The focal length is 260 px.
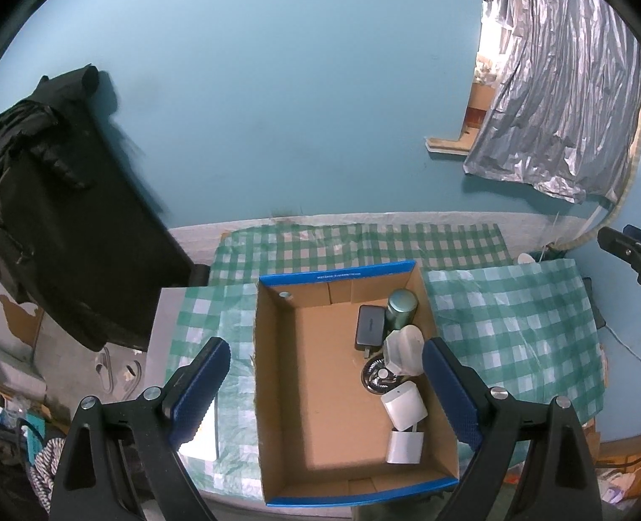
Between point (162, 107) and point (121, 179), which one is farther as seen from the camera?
point (121, 179)

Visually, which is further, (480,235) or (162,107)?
(480,235)

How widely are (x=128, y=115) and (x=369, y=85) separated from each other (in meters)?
0.703

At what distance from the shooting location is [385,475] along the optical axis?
274 millimetres

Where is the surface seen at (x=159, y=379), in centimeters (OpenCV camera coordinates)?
(-30.3, 22.1, 37.7)

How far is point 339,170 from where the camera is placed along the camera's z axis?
2.516ft

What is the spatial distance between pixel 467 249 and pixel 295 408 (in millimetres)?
836

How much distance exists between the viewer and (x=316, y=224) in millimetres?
969

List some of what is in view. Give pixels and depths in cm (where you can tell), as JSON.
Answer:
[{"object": "box", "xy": [327, 490]}, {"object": "upright green can", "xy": [401, 310], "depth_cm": 34.4}]

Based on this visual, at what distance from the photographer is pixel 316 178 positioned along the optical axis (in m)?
0.795

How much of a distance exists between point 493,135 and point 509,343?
546mm

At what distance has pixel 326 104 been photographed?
1.890ft

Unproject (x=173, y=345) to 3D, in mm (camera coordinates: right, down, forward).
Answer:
(-282, 159, 417)

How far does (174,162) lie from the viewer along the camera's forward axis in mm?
708

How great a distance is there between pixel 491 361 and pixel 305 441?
0.335 meters

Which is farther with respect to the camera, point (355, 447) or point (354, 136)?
point (354, 136)

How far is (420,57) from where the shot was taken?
43.9 cm

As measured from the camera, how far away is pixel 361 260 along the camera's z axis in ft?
2.845
